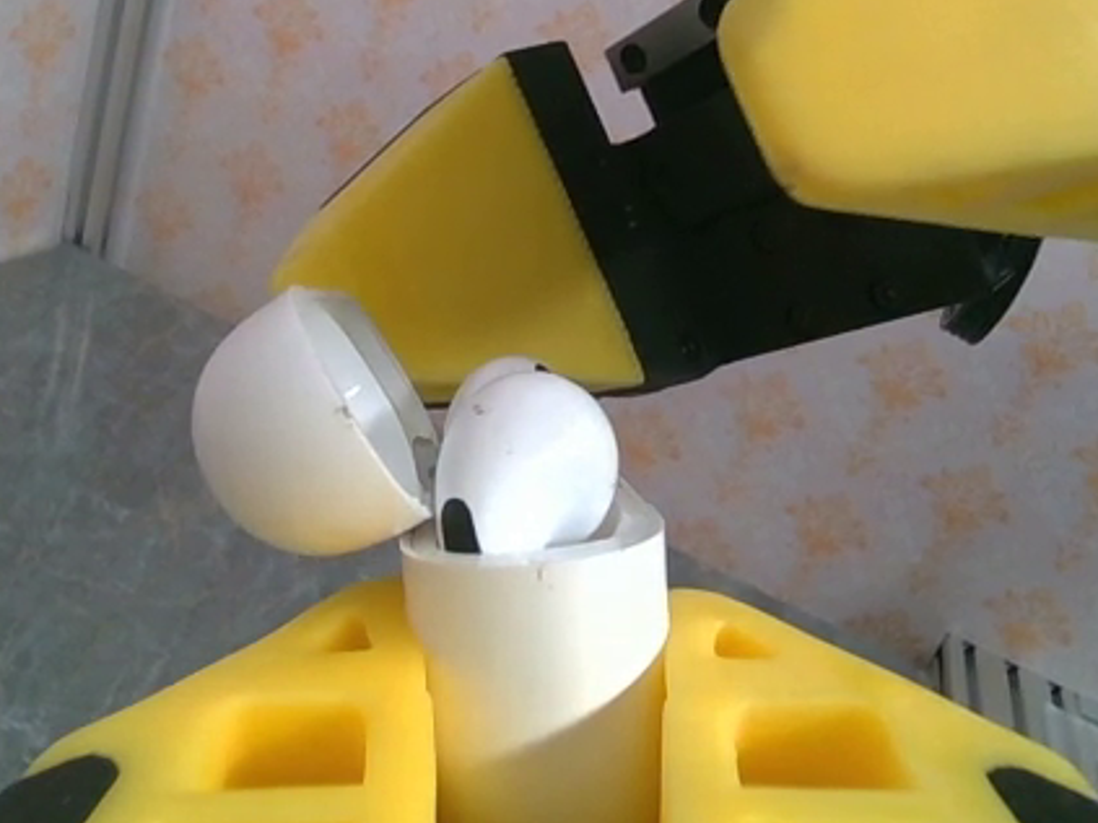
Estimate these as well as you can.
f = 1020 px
the white earbud near (x=528, y=458) z-depth ... 79 millimetres
the lid near (x=315, y=437) grasp width ... 18 millimetres
the lid near (x=315, y=437) depth (from camera) ... 72 millimetres
